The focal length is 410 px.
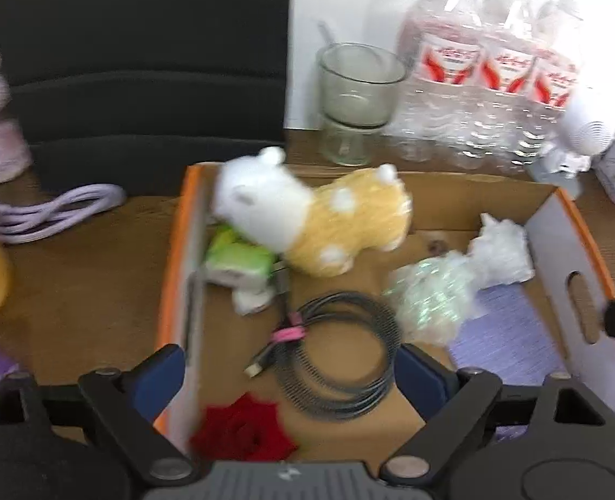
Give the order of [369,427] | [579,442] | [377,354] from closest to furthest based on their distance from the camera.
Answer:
[579,442] → [369,427] → [377,354]

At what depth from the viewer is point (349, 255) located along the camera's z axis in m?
0.298

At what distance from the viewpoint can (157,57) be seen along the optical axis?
0.879 feet

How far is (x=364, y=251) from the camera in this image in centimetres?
34.8

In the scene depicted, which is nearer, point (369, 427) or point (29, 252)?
point (369, 427)

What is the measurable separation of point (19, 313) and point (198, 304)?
0.550 ft

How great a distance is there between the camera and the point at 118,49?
25.9 cm

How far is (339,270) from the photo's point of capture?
0.305m

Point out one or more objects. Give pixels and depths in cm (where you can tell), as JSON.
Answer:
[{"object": "green crumpled bag", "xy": [429, 300], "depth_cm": 26.0}, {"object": "yellow-and-white plush toy", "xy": [320, 219], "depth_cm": 28.6}, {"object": "purple cloth", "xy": [505, 344], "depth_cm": 29.8}, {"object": "lilac cord", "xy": [49, 213]}, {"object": "green packet", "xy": [239, 262], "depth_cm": 29.8}, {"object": "red flower", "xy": [244, 430], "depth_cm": 22.7}]

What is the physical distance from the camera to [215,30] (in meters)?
0.255

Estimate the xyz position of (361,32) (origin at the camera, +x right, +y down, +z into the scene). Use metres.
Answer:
(0.056, -0.220, 0.366)

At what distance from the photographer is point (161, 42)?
0.851 feet

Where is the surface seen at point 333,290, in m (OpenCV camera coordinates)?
(0.021, 0.032, 0.321)

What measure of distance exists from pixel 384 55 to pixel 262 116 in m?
0.159

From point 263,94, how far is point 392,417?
10.20 inches

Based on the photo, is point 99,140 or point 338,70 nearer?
point 99,140

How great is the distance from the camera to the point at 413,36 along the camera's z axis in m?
0.337

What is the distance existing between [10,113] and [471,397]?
44.5 centimetres
